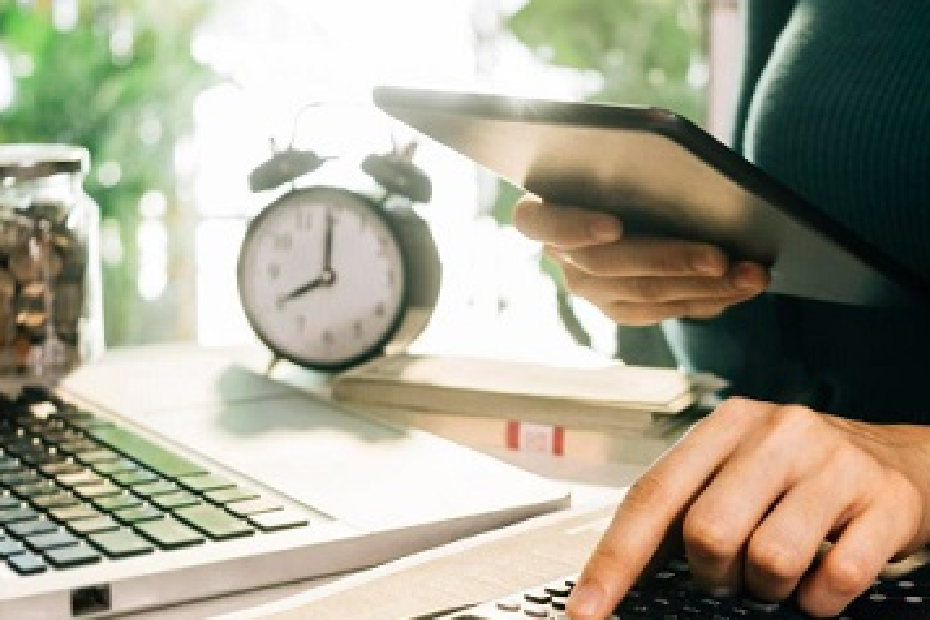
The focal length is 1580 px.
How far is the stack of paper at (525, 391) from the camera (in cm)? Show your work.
Endpoints: (330, 379), (708, 401)
Actual size ≈ 24.7 cm
Apparent size = sqrt((708 - 330)^2 + (401 - 379)^2) = 379 px
Distance from the camera = focal length * actual size / apparent size = 1580 * 24.7 / 379 = 103.0 cm
